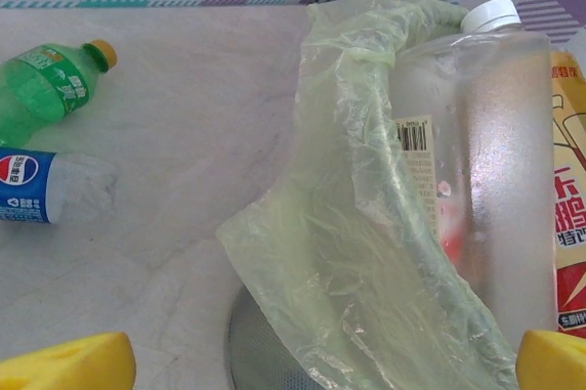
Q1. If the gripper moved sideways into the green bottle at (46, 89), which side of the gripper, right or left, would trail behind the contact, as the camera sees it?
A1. Right

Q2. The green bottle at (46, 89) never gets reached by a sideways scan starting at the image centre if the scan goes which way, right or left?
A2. Right

